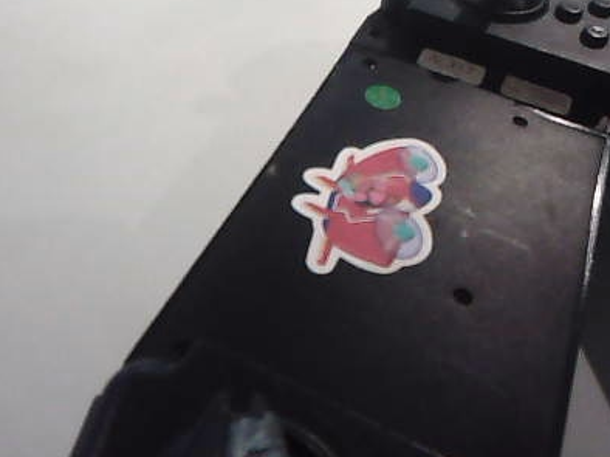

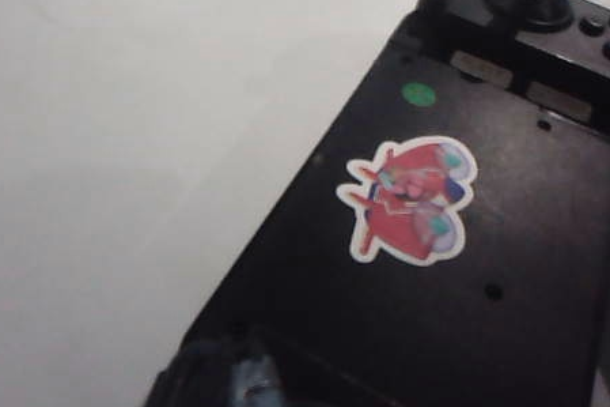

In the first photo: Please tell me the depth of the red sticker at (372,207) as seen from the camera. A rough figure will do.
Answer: 16 centimetres.
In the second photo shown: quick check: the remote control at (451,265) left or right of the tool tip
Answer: Right.
